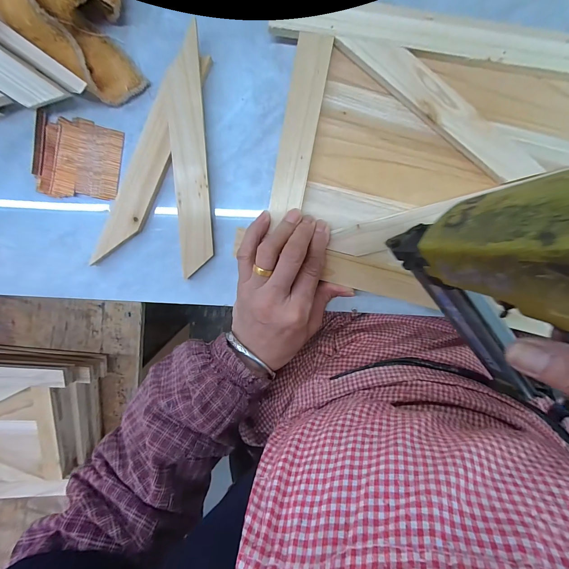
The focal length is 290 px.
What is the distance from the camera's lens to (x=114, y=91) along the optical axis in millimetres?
235

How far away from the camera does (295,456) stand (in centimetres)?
15.2

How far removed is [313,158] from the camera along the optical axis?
0.245 metres

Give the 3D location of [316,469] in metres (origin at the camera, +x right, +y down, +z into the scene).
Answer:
(0.016, 0.091, 0.139)

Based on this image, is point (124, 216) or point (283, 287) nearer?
point (283, 287)

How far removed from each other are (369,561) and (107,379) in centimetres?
59.7

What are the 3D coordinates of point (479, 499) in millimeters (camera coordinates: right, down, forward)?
(80, 88, 117)

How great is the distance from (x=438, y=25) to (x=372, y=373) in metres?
0.282

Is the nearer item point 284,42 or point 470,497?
point 470,497

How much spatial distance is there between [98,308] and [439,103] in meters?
0.581

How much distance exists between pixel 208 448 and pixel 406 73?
339 millimetres

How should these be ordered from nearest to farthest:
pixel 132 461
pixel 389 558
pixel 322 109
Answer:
pixel 389 558 → pixel 132 461 → pixel 322 109

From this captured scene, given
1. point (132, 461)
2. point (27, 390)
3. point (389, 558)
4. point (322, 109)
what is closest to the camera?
point (389, 558)

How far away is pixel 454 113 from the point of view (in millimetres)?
230

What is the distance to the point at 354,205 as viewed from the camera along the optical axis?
0.252 metres

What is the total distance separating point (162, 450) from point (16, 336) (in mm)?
522

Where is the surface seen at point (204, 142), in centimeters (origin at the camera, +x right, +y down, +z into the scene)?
(-6.7, -11.9, 23.8)

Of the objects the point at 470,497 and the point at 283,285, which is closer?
the point at 470,497

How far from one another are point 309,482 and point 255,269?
0.143 m

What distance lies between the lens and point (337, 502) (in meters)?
0.122

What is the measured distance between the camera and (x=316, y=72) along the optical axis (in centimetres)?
22.4

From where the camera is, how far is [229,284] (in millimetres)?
271

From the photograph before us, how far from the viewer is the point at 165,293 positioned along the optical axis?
0.270 meters
